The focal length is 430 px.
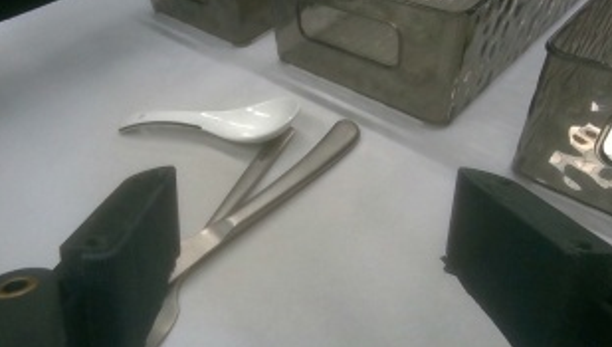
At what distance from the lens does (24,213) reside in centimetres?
25.1

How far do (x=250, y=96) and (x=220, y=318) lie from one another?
0.17 m

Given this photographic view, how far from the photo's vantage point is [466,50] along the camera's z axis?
24.2 centimetres

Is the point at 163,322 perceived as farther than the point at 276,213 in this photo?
No

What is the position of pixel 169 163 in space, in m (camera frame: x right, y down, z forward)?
(-0.089, -0.006, 0.273)

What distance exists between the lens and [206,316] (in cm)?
19.8

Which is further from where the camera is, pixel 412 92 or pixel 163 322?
pixel 412 92

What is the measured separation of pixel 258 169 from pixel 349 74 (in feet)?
0.32

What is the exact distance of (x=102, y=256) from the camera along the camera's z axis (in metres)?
0.06

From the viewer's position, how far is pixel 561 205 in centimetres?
22.8

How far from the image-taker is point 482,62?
0.883 ft

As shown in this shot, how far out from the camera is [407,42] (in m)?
0.25

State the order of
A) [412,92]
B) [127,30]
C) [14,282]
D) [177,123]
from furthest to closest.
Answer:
[127,30], [177,123], [412,92], [14,282]

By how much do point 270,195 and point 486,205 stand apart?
160 mm

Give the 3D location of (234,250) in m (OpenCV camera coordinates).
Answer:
(-0.037, 0.040, 0.222)

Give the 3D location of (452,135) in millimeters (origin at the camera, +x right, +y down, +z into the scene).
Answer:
(90, -23, 272)

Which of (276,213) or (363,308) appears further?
(276,213)

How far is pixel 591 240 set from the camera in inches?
2.88

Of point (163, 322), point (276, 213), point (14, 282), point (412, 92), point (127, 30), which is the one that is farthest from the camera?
point (127, 30)

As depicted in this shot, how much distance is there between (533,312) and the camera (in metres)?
0.08

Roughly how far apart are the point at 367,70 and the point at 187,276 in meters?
0.17

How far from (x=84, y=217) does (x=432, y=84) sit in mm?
219

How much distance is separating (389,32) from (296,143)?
0.09 meters
